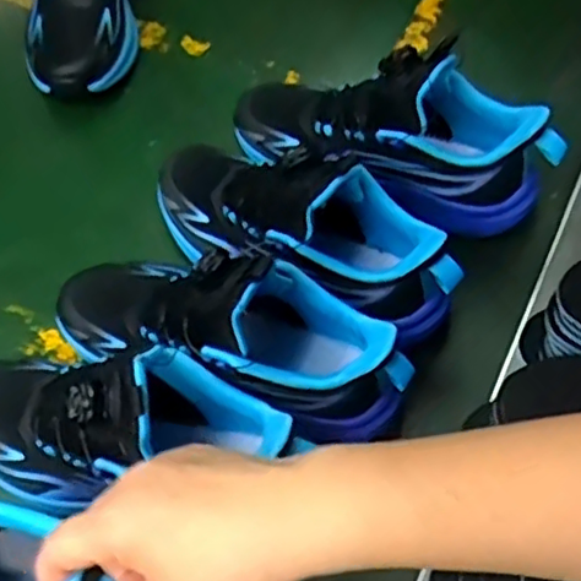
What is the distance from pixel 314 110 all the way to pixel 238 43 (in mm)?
190

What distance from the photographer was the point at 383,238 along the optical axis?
0.562 metres

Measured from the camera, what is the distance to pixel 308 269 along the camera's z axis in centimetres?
50.5

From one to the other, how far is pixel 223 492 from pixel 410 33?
0.565 m

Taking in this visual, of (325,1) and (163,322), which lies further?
(325,1)

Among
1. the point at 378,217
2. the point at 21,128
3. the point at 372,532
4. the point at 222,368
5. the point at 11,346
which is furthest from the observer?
the point at 21,128

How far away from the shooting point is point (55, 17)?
0.679 meters

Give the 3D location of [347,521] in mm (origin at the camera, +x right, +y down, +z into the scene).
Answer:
(20, 83, 271)

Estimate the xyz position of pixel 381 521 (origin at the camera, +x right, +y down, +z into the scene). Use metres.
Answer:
(0.032, 0.082, 0.268)

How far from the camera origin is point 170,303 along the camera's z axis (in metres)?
0.492

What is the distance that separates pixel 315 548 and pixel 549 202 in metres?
0.446

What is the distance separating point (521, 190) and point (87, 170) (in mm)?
359

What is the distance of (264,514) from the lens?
27.8cm

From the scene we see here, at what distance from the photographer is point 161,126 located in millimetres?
682

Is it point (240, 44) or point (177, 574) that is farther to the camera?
point (240, 44)

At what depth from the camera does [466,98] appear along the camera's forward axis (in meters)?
0.561

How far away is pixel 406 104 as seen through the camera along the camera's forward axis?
0.527m

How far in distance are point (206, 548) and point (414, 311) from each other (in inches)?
11.51

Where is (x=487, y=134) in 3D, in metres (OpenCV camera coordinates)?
(0.154, -0.122, 0.592)

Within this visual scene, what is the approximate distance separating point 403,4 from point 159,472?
60.0cm

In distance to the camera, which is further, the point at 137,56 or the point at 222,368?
the point at 137,56

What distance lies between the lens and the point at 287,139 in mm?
598

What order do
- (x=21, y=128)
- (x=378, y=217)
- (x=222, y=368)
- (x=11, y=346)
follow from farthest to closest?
(x=21, y=128)
(x=11, y=346)
(x=378, y=217)
(x=222, y=368)
